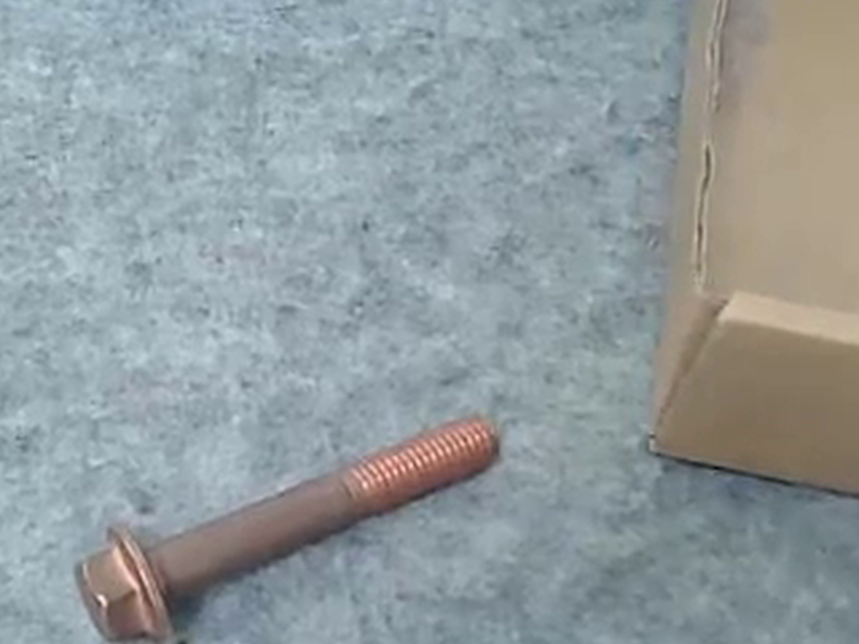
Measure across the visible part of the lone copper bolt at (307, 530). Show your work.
Real size ≈ 6.5 cm
Opposite edges: (85, 602), (468, 479)
Size in pixels = √((468 - 85)² + (602 - 479)²) = 402 px
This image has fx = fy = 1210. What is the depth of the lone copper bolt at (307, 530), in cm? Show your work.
Depth = focal length × real size / size in pixels = 1210 × 6.5 / 402 = 19.6 cm
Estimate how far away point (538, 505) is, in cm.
19.7
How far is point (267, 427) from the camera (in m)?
0.204
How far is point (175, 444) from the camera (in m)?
0.202
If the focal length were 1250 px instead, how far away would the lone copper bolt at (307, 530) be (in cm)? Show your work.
Depth = focal length × real size / size in pixels = 1250 × 6.5 / 402 = 20.2 cm
